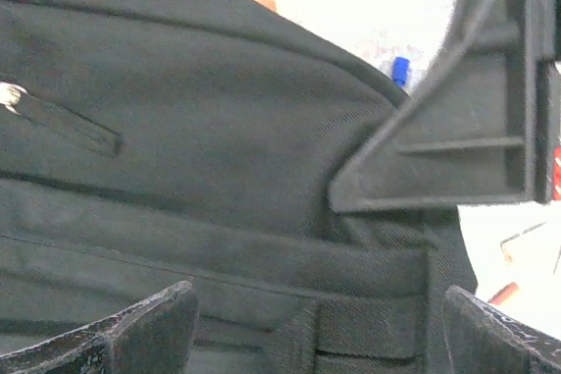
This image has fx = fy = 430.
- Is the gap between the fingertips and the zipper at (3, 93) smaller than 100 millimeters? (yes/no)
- no
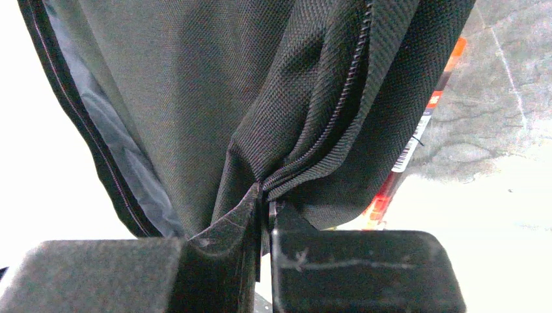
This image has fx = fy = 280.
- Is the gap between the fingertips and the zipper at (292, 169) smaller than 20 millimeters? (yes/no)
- no
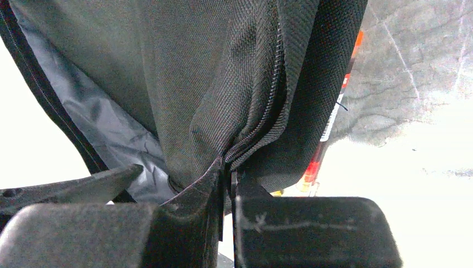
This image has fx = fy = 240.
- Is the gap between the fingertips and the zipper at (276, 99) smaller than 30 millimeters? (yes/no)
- no
